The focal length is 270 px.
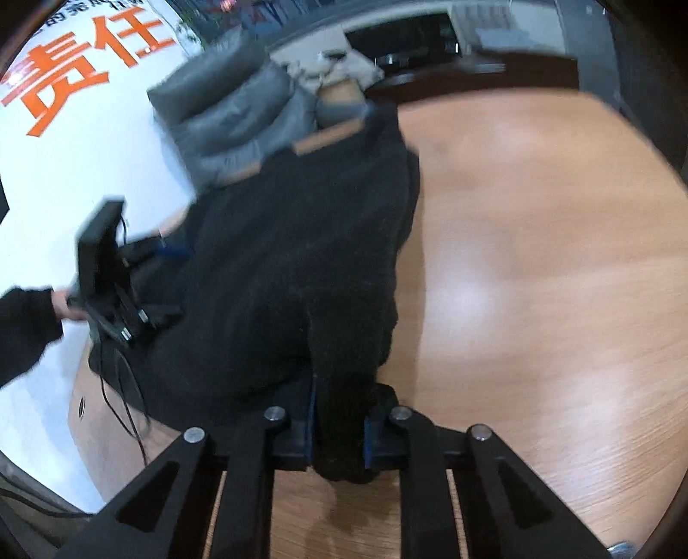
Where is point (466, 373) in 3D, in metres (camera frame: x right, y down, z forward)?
(0.070, 0.044, 0.121)

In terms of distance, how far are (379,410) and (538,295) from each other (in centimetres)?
11.9

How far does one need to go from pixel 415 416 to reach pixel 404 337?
7.9 cm

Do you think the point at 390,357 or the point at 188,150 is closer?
the point at 390,357

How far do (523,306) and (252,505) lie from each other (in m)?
0.16

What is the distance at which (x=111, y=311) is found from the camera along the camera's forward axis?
199 millimetres

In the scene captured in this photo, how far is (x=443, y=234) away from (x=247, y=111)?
3.286ft

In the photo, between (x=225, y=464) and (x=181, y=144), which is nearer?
(x=225, y=464)

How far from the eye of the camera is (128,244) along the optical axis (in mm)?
251

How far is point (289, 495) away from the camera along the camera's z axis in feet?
0.39

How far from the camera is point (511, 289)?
0.430ft

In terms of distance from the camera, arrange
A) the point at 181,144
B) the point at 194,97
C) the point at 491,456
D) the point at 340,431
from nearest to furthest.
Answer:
the point at 491,456 → the point at 340,431 → the point at 194,97 → the point at 181,144

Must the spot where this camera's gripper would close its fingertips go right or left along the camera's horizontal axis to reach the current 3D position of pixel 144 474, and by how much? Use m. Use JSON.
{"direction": "left", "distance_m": 0.052}

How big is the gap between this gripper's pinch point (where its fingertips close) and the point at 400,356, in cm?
4.0

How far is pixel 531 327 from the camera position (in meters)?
0.12

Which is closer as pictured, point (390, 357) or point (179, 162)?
point (390, 357)

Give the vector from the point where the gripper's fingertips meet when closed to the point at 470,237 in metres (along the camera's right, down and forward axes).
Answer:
(0.095, -0.074, 0.034)

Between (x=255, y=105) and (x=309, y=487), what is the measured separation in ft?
3.66

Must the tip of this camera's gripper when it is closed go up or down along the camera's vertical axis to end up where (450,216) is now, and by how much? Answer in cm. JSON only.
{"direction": "up", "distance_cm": 9.3}

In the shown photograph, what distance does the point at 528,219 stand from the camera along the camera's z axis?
0.483 feet

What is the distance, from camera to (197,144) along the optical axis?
83.0cm

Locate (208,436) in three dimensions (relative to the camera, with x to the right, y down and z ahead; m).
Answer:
(-0.038, 0.044, 0.065)

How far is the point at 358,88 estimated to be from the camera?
921mm

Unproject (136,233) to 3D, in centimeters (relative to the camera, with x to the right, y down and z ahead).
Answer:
(-77.5, -22.5, 80.7)

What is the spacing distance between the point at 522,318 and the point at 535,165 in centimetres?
15.8

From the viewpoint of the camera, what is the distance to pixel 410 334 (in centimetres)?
14.8

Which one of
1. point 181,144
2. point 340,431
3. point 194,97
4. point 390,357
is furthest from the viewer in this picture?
point 181,144
